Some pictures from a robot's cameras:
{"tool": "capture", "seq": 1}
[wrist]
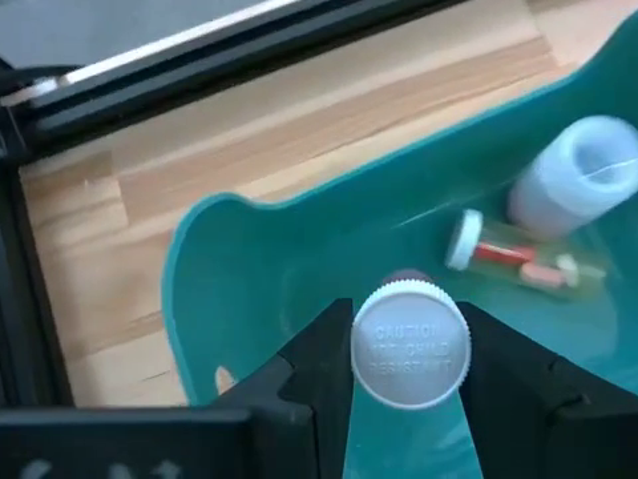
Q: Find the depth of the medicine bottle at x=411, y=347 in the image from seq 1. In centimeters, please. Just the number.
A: 8.6
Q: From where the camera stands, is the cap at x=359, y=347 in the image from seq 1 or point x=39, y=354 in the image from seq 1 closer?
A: cap at x=359, y=347 in the image from seq 1
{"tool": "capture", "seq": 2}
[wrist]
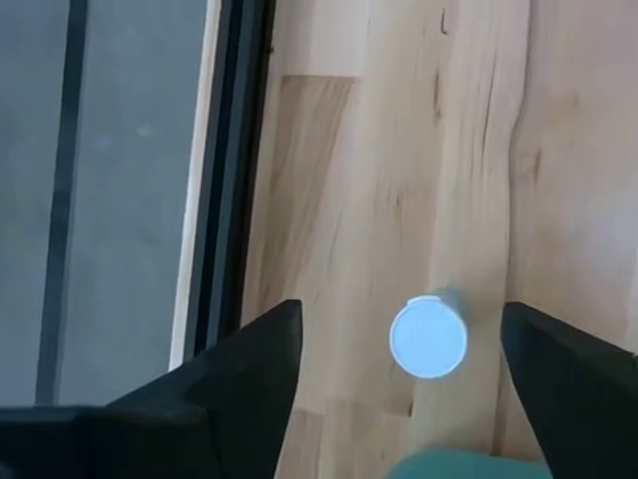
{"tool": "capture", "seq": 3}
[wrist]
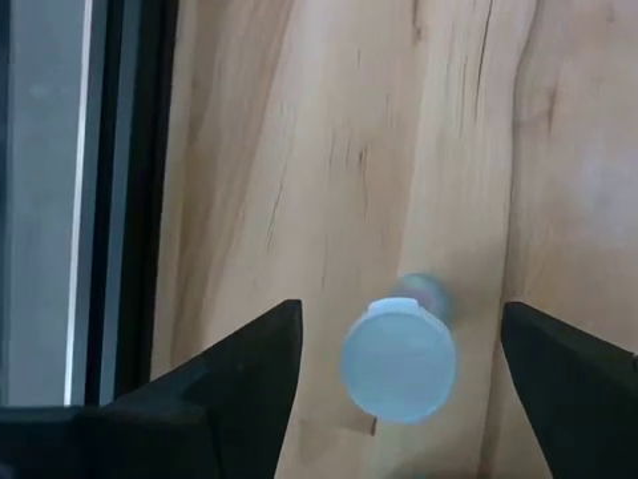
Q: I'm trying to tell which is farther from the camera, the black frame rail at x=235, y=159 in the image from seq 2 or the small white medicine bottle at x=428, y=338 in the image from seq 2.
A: black frame rail
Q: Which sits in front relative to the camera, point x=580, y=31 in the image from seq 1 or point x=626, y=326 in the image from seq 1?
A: point x=626, y=326 in the image from seq 1
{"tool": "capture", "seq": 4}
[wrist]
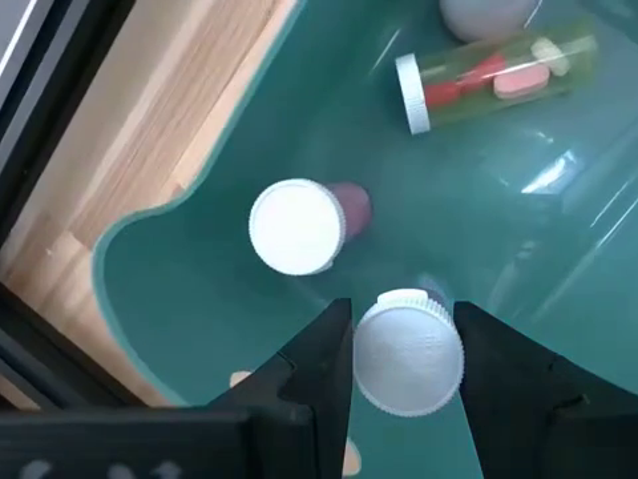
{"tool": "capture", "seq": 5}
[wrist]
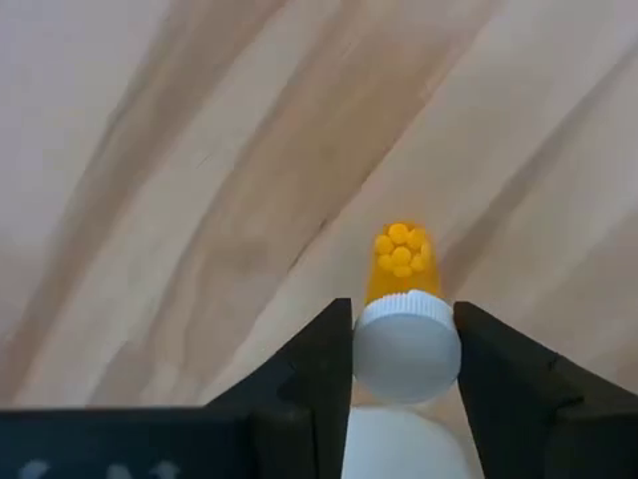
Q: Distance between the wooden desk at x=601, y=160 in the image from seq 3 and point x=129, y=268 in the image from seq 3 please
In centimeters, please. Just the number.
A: 16.4
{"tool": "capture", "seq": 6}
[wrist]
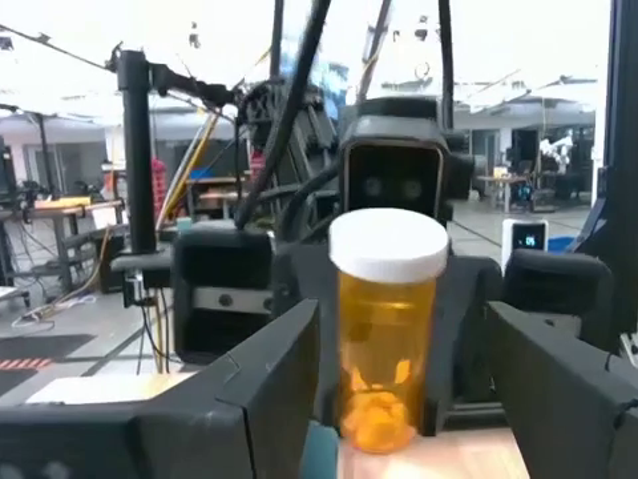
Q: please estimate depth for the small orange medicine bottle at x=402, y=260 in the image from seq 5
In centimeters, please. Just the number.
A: 13.3
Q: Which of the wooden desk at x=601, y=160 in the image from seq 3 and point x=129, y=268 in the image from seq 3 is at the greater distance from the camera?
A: point x=129, y=268 in the image from seq 3
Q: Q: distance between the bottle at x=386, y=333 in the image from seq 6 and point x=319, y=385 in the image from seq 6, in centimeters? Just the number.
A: 3.0
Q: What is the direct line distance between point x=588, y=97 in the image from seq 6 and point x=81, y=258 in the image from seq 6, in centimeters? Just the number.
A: 597.4
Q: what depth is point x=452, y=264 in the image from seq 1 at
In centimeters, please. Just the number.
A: 17.9
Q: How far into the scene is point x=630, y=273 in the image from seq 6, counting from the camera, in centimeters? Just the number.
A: 43.7
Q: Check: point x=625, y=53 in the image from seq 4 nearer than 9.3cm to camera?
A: nope
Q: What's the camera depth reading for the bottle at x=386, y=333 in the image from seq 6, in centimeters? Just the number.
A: 10.7
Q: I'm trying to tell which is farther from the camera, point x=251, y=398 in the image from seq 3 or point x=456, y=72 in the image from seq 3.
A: point x=456, y=72 in the image from seq 3
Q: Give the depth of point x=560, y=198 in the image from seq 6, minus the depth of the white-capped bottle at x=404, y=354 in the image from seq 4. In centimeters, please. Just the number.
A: 516.3
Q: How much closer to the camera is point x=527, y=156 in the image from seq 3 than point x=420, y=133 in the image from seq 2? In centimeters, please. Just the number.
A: 6.3
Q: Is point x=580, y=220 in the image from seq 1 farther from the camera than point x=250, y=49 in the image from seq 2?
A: nope
